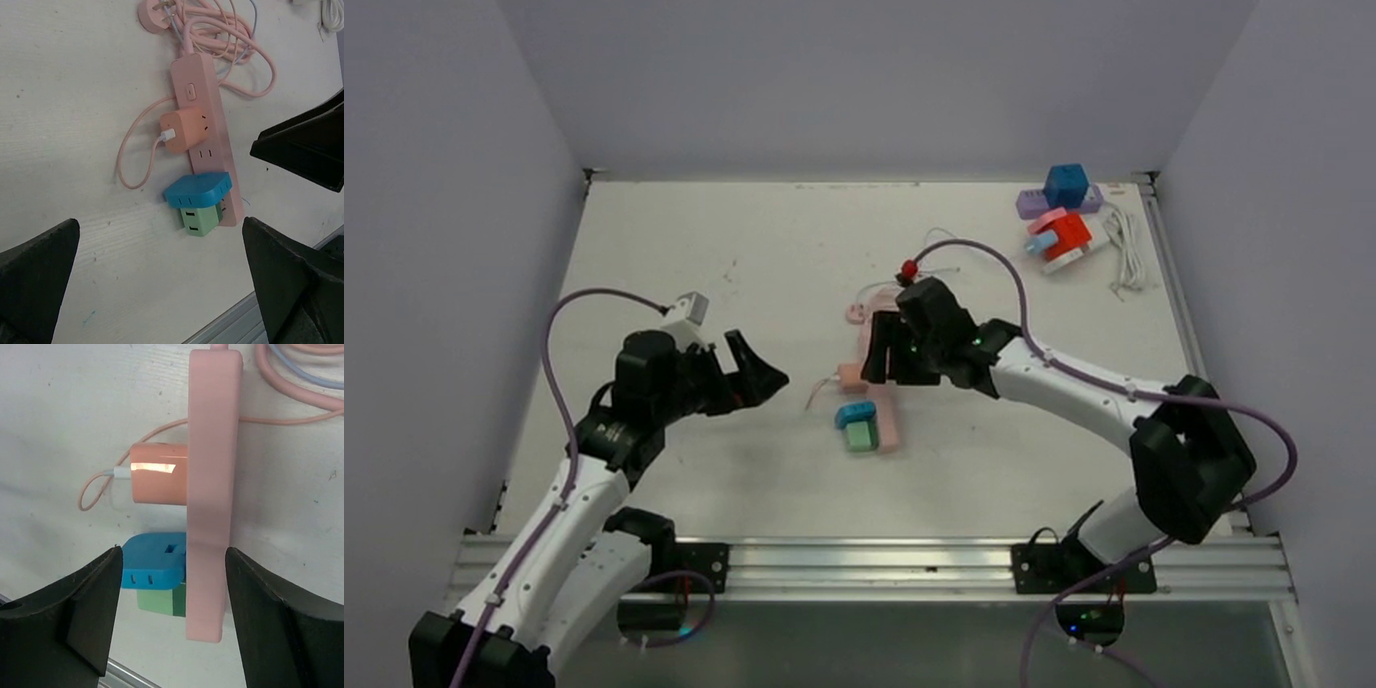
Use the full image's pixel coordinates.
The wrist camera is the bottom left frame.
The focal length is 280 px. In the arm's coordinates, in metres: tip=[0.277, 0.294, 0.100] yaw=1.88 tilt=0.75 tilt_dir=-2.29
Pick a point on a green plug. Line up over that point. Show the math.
Green plug: at (160, 600)
Where the gripper would land: (199, 535)
Gap right in the picture ≈ -0.038 m
Gap up in the picture ≈ -0.064 m
Picture right, in the arm's axes = (cos(yaw), sin(yaw)) = (cos(1.88), sin(1.88)) = (-0.304, 0.953)
Picture up, in the arm's axes = (-sin(yaw), cos(yaw)) = (-0.953, -0.304)
Move = gap right * picture right + gap up * picture up = -0.038 * (-0.304, 0.953) + (-0.064) * (-0.953, -0.304) = (0.073, -0.017) m
Target = tip + move = (0.277, 0.294) + (0.073, -0.017) = (0.350, 0.277) m
Distance to move = sqrt(0.073^2 + (-0.017)^2) = 0.075 m
Lined up before moving (within 0.02 m)? 0.075 >= 0.02, so no
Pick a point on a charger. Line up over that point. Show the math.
Charger: at (156, 475)
Where the gripper would land: (199, 535)
Gap right in the picture ≈ -0.031 m
Gap up in the picture ≈ 0.037 m
Picture right, in the arm's axes = (cos(yaw), sin(yaw)) = (cos(1.88), sin(1.88)) = (-0.304, 0.953)
Picture up, in the arm's axes = (-sin(yaw), cos(yaw)) = (-0.953, -0.304)
Move = gap right * picture right + gap up * picture up = -0.031 * (-0.304, 0.953) + 0.037 * (-0.953, -0.304) = (-0.026, -0.041) m
Target = tip + move = (0.277, 0.294) + (-0.026, -0.041) = (0.251, 0.253) m
Distance to move = sqrt((-0.026)^2 + (-0.041)^2) = 0.049 m
Lined up before moving (within 0.02 m)? 0.049 >= 0.02, so no
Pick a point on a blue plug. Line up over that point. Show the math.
Blue plug: at (153, 558)
Where the gripper would land: (199, 535)
Gap right in the picture ≈ -0.037 m
Gap up in the picture ≈ -0.024 m
Picture right, in the arm's axes = (cos(yaw), sin(yaw)) = (cos(1.88), sin(1.88)) = (-0.304, 0.953)
Picture up, in the arm's axes = (-sin(yaw), cos(yaw)) = (-0.953, -0.304)
Move = gap right * picture right + gap up * picture up = -0.037 * (-0.304, 0.953) + (-0.024) * (-0.953, -0.304) = (0.034, -0.028) m
Target = tip + move = (0.277, 0.294) + (0.034, -0.028) = (0.311, 0.266) m
Distance to move = sqrt(0.034^2 + (-0.028)^2) = 0.044 m
Lined up before moving (within 0.02 m)? 0.044 >= 0.02, so no
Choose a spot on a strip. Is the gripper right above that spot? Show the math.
Strip: at (212, 452)
Where the gripper would land: (199, 535)
Gap right in the picture ≈ 0.008 m
Gap up in the picture ≈ 0.053 m
Picture right, in the arm's axes = (cos(yaw), sin(yaw)) = (cos(1.88), sin(1.88)) = (-0.304, 0.953)
Picture up, in the arm's axes = (-sin(yaw), cos(yaw)) = (-0.953, -0.304)
Move = gap right * picture right + gap up * picture up = 0.008 * (-0.304, 0.953) + 0.053 * (-0.953, -0.304) = (-0.053, -0.008) m
Target = tip + move = (0.277, 0.294) + (-0.053, -0.008) = (0.224, 0.286) m
Distance to move = sqrt((-0.053)^2 + (-0.008)^2) = 0.054 m
Lined up (within 0.02 m)? 0.054 >= 0.02, so no
